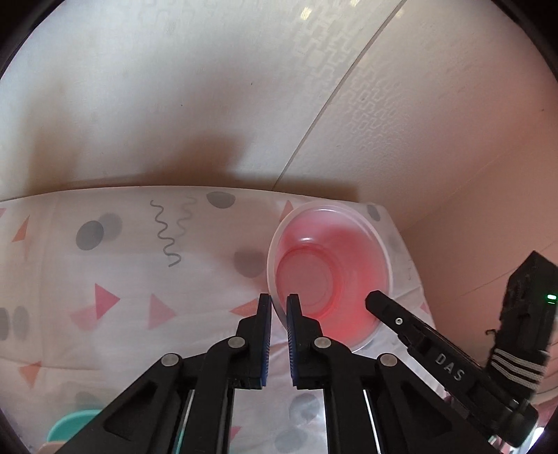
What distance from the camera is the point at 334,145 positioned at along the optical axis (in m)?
0.255

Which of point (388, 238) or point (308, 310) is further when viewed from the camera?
point (388, 238)

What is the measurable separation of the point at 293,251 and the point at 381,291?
84 mm

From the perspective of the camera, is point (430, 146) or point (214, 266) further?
point (430, 146)

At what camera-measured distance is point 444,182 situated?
461mm

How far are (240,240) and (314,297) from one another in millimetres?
86

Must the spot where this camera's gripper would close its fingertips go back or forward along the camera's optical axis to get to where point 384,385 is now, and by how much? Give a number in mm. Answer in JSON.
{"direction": "back", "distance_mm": 77}

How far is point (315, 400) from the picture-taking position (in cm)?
15.3

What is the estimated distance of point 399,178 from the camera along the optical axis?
1.250 ft

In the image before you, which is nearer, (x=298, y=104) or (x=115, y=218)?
(x=115, y=218)

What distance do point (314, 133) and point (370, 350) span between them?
256 mm

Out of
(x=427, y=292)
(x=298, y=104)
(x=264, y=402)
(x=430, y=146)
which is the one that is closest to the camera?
(x=264, y=402)

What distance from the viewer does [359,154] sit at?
0.284 meters

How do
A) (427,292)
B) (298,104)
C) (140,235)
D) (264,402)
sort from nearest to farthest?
1. (264,402)
2. (140,235)
3. (298,104)
4. (427,292)

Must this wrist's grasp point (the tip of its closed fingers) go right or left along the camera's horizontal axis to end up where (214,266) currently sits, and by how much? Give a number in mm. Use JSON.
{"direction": "left", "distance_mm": 54}

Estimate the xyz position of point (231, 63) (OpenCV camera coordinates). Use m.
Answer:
(-0.037, -0.146, 0.125)

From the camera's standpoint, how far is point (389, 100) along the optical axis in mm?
194

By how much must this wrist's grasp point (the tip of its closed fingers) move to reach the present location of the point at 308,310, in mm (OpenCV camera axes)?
(27, 23, 49)

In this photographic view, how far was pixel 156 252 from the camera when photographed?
16.2 cm

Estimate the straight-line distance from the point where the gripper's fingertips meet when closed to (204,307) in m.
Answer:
0.067

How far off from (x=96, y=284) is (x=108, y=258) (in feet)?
0.082

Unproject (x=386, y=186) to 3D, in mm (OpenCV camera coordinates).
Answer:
(226, -120, 393)

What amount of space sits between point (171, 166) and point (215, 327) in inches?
6.80

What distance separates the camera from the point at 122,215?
0.528ft

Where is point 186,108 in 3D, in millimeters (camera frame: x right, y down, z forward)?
(-81, -121, 151)

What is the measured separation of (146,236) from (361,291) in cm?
19.5

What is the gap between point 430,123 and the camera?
23.8 cm
